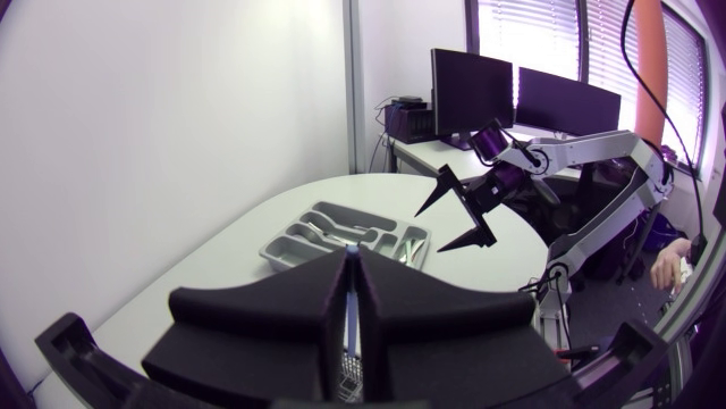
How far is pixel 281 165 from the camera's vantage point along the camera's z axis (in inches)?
39.55

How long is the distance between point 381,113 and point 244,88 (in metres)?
1.062

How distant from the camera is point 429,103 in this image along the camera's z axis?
4.828ft

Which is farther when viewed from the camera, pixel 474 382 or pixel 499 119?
pixel 499 119

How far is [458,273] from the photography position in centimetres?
55.6

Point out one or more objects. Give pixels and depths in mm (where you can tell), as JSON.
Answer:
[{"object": "blue handle", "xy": [352, 316]}, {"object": "organizer", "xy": [284, 244], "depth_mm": 638}]

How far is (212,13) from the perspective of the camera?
1.831ft

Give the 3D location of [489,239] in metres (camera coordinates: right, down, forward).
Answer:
(0.235, 0.092, 0.391)

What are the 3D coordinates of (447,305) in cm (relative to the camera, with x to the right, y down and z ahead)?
(1.8, 2.3, 4.3)

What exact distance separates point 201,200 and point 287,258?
1.080 ft

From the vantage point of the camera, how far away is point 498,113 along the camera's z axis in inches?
54.00

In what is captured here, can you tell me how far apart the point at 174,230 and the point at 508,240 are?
3.189 feet

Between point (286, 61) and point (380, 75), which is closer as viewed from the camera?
point (286, 61)

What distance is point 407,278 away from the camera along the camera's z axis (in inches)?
2.56

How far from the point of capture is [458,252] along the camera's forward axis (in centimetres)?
62.1

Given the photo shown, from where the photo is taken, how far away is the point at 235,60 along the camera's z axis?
0.696 meters

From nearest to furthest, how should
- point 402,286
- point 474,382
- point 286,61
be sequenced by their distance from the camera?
point 474,382 → point 402,286 → point 286,61

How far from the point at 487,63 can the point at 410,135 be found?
65.3cm
